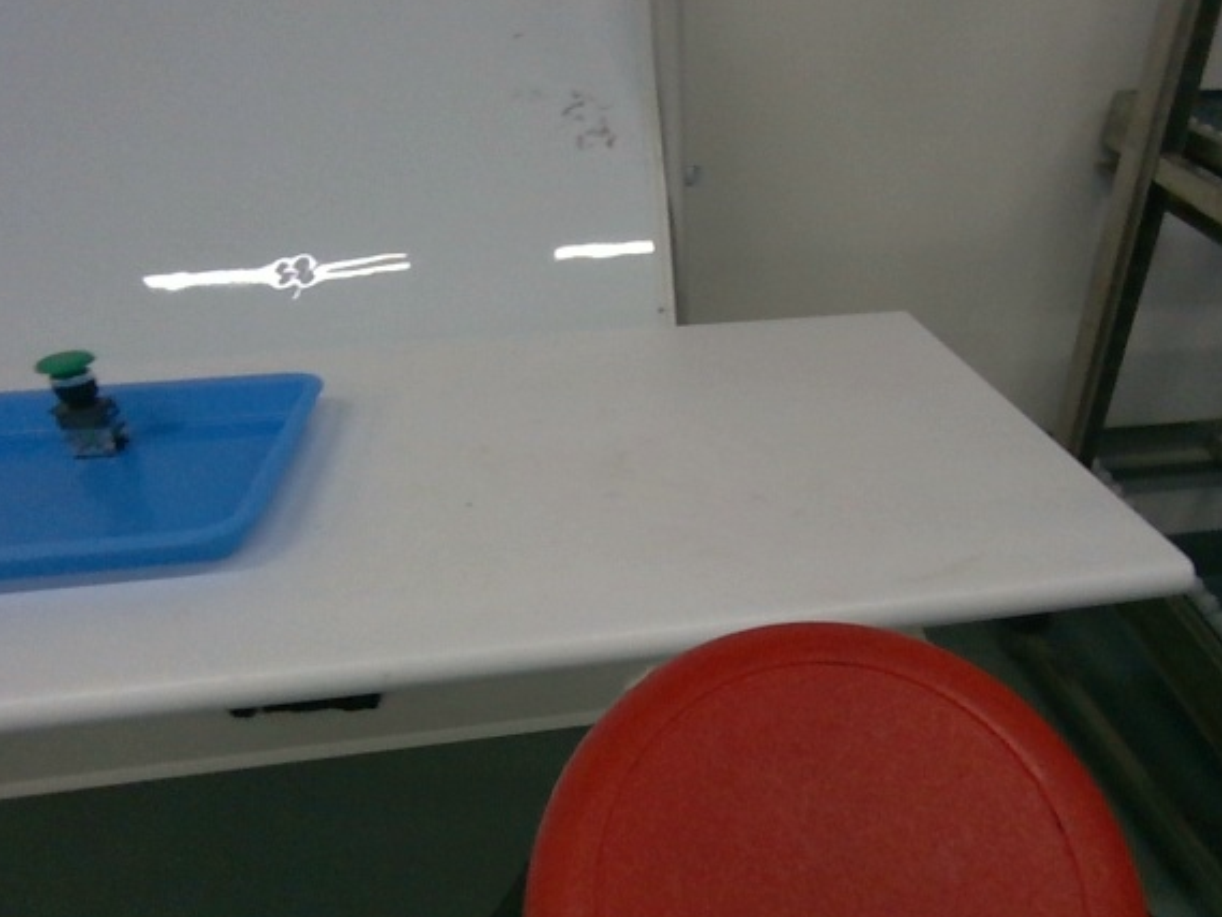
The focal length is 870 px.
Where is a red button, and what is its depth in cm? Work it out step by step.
Pixel: (838, 827)
Edge pixels: (542, 820), (1115, 820)
Span in pixels = 1115 - 542 = 573 px
Physical span ≈ 4.7 cm
Distance = focal length · physical span / span in pixels = 870 · 4.7 / 573 = 7.1 cm
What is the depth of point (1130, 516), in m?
0.601
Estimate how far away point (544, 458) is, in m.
0.668
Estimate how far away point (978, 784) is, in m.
0.069
